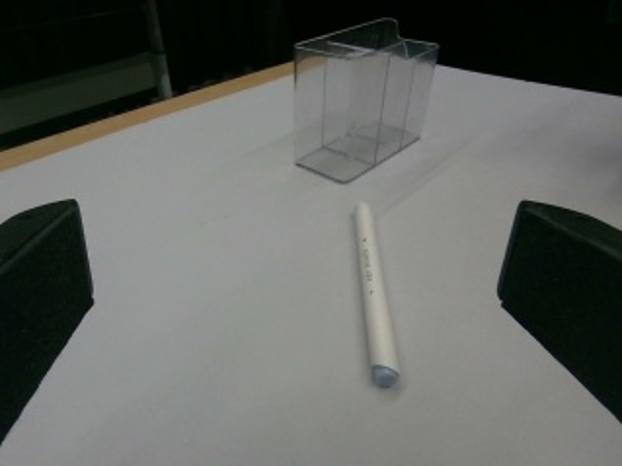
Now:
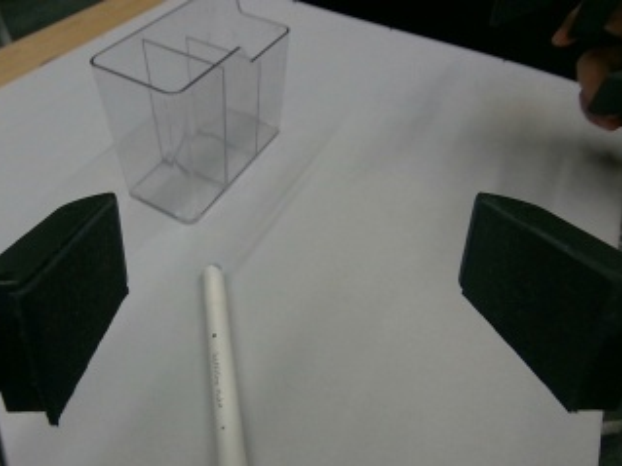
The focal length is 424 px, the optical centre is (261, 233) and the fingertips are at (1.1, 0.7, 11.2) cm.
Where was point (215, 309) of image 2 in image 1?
[365, 224]
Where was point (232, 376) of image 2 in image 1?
[379, 266]
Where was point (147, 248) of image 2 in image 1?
[307, 196]
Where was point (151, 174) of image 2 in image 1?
[314, 153]
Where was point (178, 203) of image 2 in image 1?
[335, 171]
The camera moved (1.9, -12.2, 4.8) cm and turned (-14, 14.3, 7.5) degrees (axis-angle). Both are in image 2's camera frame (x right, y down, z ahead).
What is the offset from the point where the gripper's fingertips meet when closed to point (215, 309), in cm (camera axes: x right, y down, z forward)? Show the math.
In image 1: (365, 224)
Lens distortion: small
Corrected for the turn = (365, 224) rotated by (14, -14.3, -7.5) degrees = (250, 112)
Parallax in y = 112 - 309 = -197 px
Pixels from centre = 112 - 233 = -121 px
Depth = (focal length * move down - pixels from centre * move ahead) / parallax = (424 * (-12.2) - (-121) * 4.8) / (-197) = (-5172.8 - (-580.8)) / (-197) = -4592 / (-197) = 23.3 cm
Right of the camera = (x - centre x) * depth / focal length = (215 - 261) * 23.3 / 424 = -2.5 cm
Down from the camera = (y - centre y) * depth / focal length = (309 - 233) * 23.3 / 424 = 4.2 cm
From the fingertips = (right, down, depth) - fingertips = (-2.5, 4.2, 23.3) - (1.1, 0.7, 11.2) = (-3.6, 3.5, 12.1) cm
Is that point where the fingertips would close? no
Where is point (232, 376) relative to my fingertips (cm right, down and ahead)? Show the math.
In image 1: (379, 266)
Lens distortion: small
Corrected for the turn = (379, 266) rotated by (14, -14.3, -7.5) degrees = (267, 154)
Parallax in y = 154 - 376 = -222 px
Pixels from centre = 154 - 233 = -79 px
Depth = (focal length * move down - pixels from centre * move ahead) / parallax = (424 * (-12.2) - (-79) * 4.8) / (-222) = (-5172.8 - (-379.2)) / (-222) = -4793.6 / (-222) = 21.6 cm
Right of the camera = (x - centre x) * depth / focal length = (232 - 261) * 21.6 / 424 = -1.5 cm
Down from the camera = (y - centre y) * depth / focal length = (376 - 233) * 21.6 / 424 = 7.3 cm
From the fingertips = (right, down, depth) - fingertips = (-1.5, 7.3, 21.6) - (1.1, 0.7, 11.2) = (-2.6, 6.6, 10.4) cm
Is that point where the fingertips would close? no
